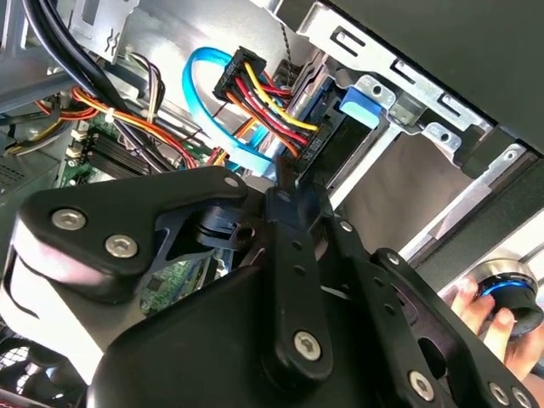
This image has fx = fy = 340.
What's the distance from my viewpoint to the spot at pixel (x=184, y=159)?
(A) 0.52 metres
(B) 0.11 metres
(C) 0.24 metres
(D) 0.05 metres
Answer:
(C) 0.24 metres
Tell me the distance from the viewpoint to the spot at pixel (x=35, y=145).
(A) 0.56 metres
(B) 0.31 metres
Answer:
(B) 0.31 metres
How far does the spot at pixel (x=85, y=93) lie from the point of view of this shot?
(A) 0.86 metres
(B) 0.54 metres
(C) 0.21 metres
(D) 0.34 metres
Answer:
(C) 0.21 metres
